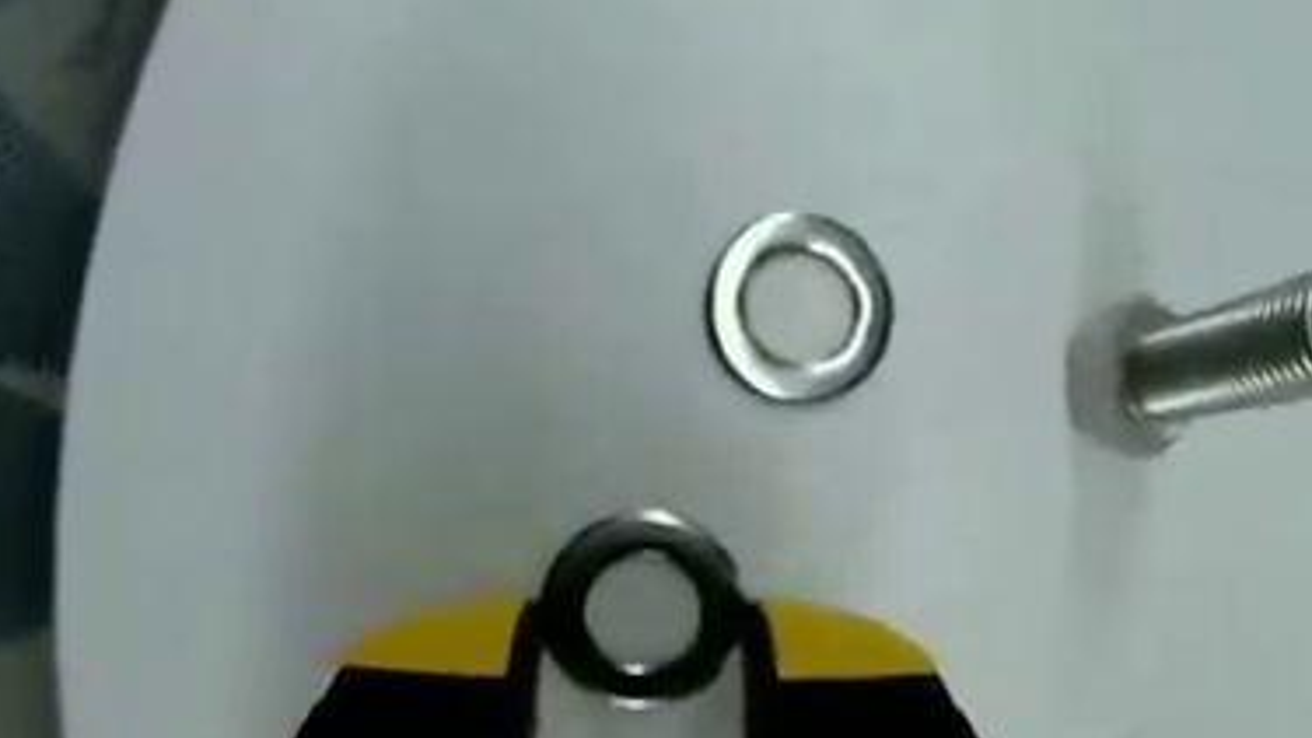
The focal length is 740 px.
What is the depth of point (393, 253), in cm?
13.6
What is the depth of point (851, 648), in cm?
8.5
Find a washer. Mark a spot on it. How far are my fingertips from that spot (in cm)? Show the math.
Where the fingertips would meet: at (637, 624), depth ≈ 12.5 cm
Washer: at (792, 232), depth ≈ 13.5 cm
Ahead = object depth − fingertip depth = 13.5 − 12.5 = 1.0 cm
Right of the fingertips ≈ 2.9 cm
Down from the fingertips ≈ -7.1 cm
Straight-line distance = √(ahead² + right² + down²) = √(1.0² + 2.9² + (-7.1)²) = 7.7 cm
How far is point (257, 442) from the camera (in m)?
0.128
